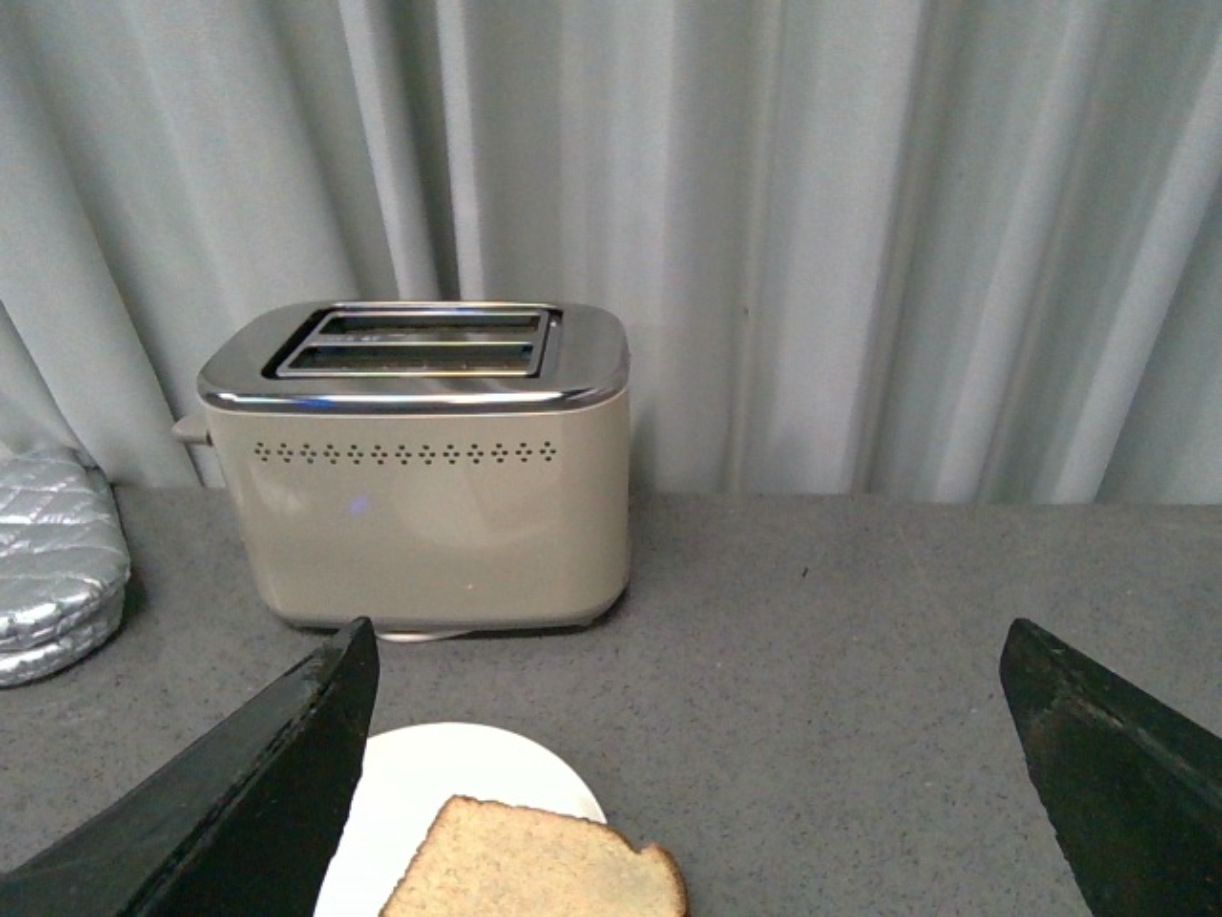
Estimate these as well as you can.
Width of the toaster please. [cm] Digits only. 23.4
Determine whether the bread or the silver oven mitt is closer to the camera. bread
